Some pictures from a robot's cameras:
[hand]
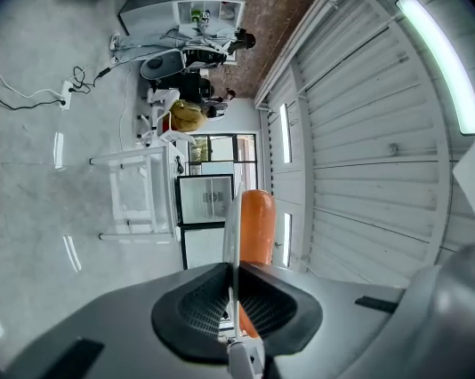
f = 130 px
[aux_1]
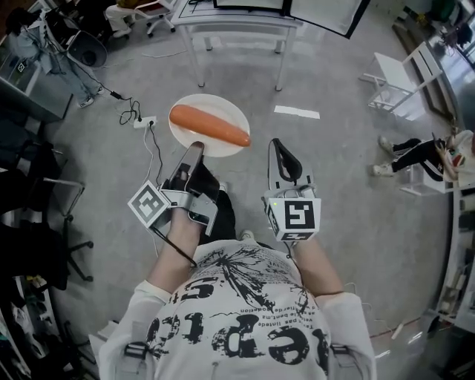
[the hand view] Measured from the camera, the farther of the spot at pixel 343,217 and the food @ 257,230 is the spot at pixel 343,217.
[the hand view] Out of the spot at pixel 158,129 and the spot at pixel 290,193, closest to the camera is the spot at pixel 158,129.
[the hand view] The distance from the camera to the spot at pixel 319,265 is 7.0 ft.
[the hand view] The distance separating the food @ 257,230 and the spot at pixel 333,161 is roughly 7.7 ft.
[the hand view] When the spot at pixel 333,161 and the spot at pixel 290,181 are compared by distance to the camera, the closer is the spot at pixel 333,161.
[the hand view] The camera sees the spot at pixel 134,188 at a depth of 5.2 ft.
